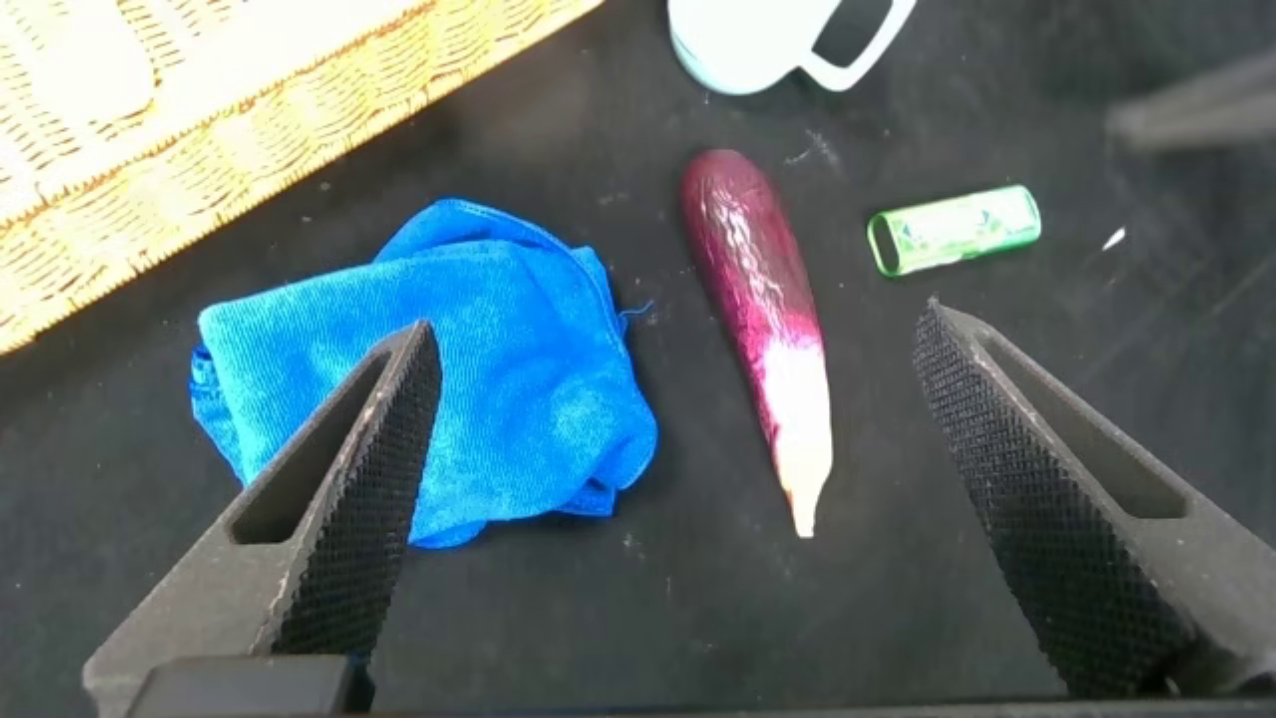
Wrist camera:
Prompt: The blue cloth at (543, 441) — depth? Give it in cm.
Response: 23.1 cm

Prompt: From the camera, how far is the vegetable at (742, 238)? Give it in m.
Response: 0.273 m

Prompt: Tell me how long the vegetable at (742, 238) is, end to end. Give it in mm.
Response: 150 mm

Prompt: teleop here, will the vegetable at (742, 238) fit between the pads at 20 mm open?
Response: Nope

